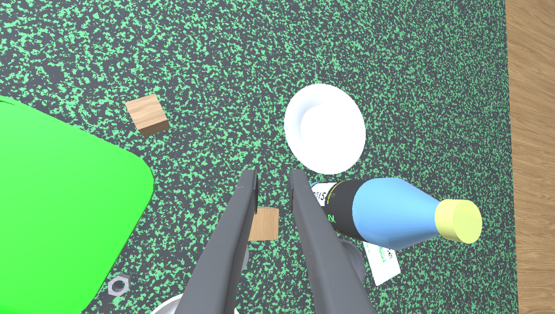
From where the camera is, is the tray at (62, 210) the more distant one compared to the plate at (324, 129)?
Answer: no
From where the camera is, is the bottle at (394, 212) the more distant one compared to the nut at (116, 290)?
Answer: no
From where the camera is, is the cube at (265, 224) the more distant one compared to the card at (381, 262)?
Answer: no
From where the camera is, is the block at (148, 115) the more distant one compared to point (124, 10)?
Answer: no
